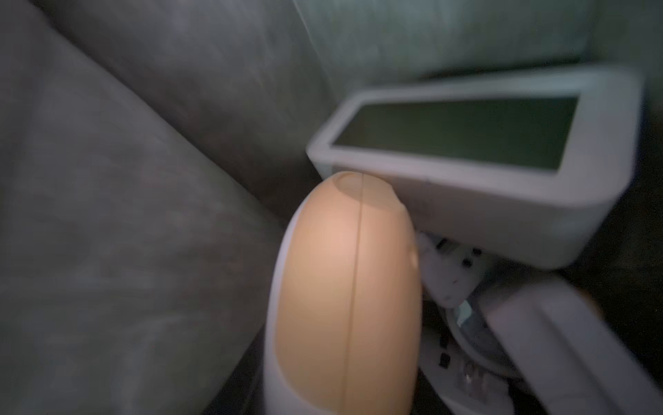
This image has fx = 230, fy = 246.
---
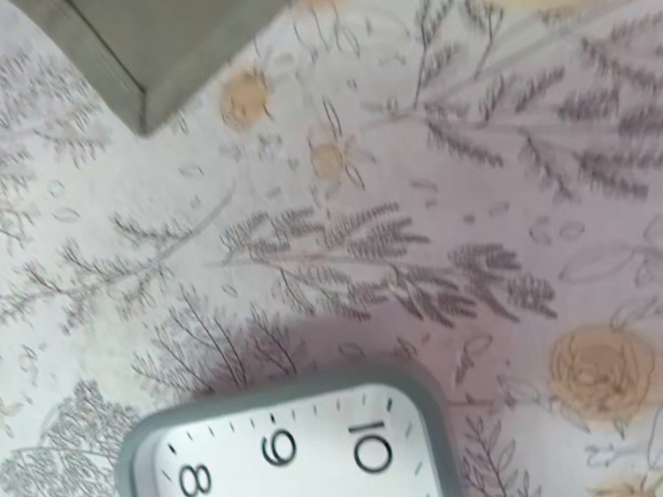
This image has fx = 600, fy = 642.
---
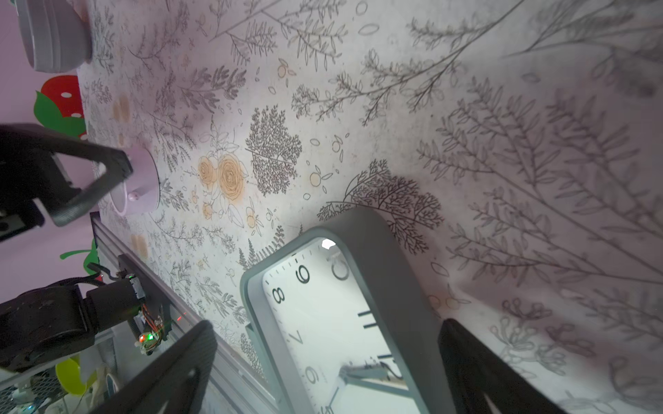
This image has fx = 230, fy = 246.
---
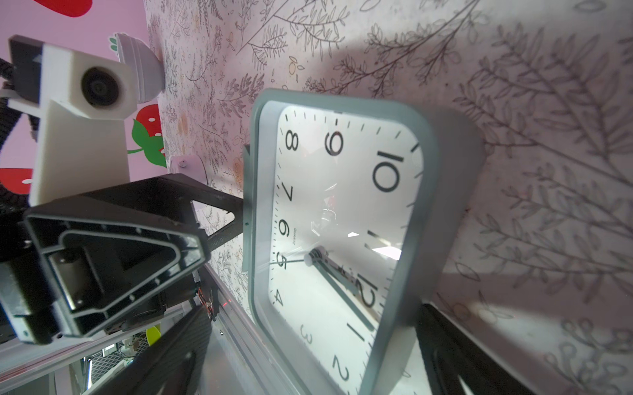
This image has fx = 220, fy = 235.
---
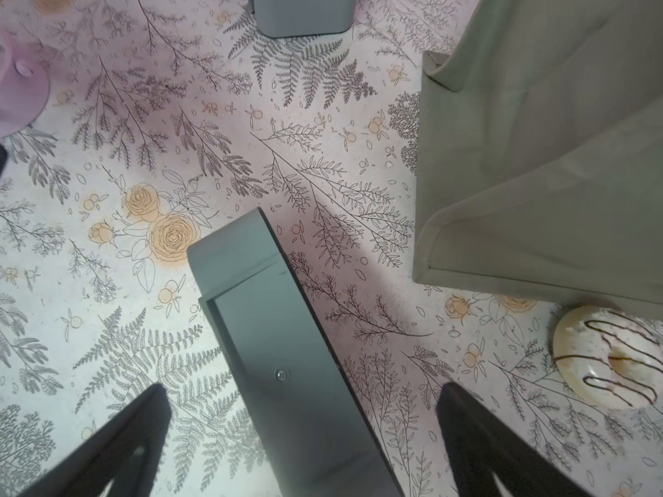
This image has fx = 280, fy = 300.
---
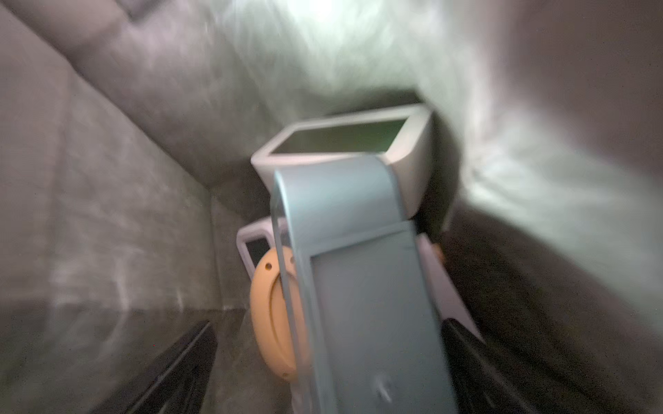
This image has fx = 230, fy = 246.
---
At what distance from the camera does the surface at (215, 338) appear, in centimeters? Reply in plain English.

The estimated depth of the surface at (215, 338) from the camera is 9.9 centimeters.

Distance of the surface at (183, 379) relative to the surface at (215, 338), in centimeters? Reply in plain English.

Going straight from the surface at (215, 338) to the surface at (183, 379) covers 2.1 centimeters.

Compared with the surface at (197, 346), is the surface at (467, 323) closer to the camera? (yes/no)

no

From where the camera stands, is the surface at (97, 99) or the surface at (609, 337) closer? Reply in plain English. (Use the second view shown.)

In the comparison between the surface at (97, 99) and the surface at (609, 337), the closer to the camera is the surface at (609, 337).

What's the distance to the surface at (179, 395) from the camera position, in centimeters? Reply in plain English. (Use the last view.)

The estimated depth of the surface at (179, 395) from the camera is 8.0 centimeters.

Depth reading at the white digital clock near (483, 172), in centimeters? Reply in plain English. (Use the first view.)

The camera sees the white digital clock near (483, 172) at a depth of 8.5 centimeters.

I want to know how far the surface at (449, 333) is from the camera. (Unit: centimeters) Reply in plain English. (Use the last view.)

The surface at (449, 333) appears at a camera distance of 8.9 centimeters.

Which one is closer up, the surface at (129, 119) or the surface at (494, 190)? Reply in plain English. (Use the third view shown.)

Of the surface at (129, 119) and the surface at (494, 190), the lower depth value goes to the surface at (494, 190).

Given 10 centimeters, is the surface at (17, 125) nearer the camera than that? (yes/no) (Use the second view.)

no

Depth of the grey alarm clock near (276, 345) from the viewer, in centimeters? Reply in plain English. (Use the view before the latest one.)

The distance between the lens and the grey alarm clock near (276, 345) is 11.9 centimeters.

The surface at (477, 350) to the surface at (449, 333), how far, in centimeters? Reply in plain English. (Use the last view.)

Taking depth into account, the surface at (477, 350) and the surface at (449, 333) are 1.4 centimeters apart.

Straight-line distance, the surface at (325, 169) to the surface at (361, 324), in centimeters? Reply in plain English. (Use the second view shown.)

A string stretched from the surface at (325, 169) to the surface at (361, 324) would measure 5.2 centimeters.

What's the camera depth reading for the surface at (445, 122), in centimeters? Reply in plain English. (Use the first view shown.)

The surface at (445, 122) has a depth from the camera of 10.5 centimeters.

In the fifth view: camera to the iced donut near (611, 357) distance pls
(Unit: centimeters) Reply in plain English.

The distance between the lens and the iced donut near (611, 357) is 24.2 centimeters.

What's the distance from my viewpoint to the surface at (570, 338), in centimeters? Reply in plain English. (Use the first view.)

The surface at (570, 338) has a depth from the camera of 9.8 centimeters.

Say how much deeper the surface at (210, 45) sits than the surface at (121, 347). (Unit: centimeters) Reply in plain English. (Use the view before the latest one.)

The surface at (210, 45) is farther from the camera than the surface at (121, 347) by 6.1 centimeters.

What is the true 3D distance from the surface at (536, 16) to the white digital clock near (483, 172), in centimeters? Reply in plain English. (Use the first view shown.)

A string stretched from the surface at (536, 16) to the white digital clock near (483, 172) would measure 6.1 centimeters.

